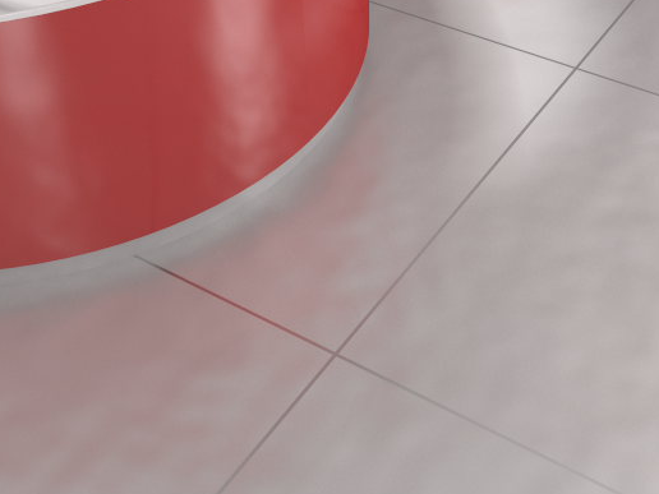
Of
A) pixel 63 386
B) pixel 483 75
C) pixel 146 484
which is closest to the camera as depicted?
pixel 146 484

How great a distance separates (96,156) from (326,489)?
102cm

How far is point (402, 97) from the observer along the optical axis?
3.75 m

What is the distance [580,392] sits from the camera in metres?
2.85

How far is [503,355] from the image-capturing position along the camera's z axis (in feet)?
9.66

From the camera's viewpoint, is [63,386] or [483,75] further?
[483,75]

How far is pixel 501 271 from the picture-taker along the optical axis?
3.16 meters

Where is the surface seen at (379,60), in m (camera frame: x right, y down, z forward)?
(0.18, -0.65, 3.91)

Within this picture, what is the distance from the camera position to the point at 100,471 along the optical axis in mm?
2725

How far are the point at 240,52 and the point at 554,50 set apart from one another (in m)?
1.40

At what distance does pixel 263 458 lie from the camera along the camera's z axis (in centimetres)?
274

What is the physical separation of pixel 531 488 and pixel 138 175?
128 cm

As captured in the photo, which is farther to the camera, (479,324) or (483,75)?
(483,75)

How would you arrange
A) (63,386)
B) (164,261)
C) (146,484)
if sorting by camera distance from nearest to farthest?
(146,484)
(63,386)
(164,261)

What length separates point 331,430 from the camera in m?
2.79

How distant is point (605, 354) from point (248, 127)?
1142mm

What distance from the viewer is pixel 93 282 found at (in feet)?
10.4

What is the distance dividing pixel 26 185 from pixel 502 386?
1.31m

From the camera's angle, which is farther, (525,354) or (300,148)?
(300,148)

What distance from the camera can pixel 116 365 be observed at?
2.96 m

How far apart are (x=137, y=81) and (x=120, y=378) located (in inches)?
29.9

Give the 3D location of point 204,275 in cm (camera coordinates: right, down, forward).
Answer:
(-35, 8, 318)

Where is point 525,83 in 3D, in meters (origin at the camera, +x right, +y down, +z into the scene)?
(0.66, -0.55, 3.79)
